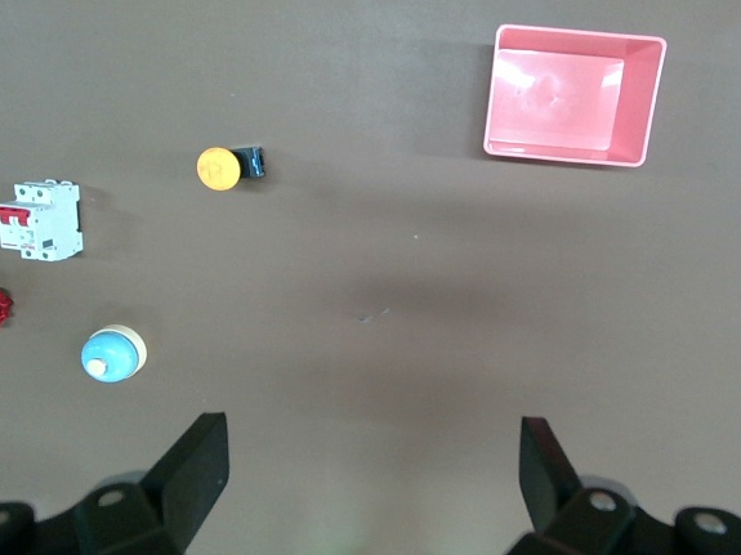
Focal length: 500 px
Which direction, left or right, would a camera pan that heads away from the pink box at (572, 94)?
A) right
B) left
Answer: B
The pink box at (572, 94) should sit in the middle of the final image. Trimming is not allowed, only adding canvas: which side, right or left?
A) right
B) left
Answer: A
